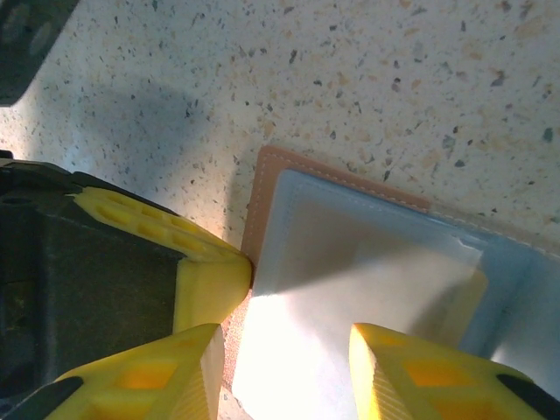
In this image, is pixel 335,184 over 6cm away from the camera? yep
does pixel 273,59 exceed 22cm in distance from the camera nope
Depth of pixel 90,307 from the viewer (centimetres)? 8.9cm
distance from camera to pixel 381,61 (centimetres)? 9.5cm
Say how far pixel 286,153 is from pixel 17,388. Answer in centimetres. 10.3cm
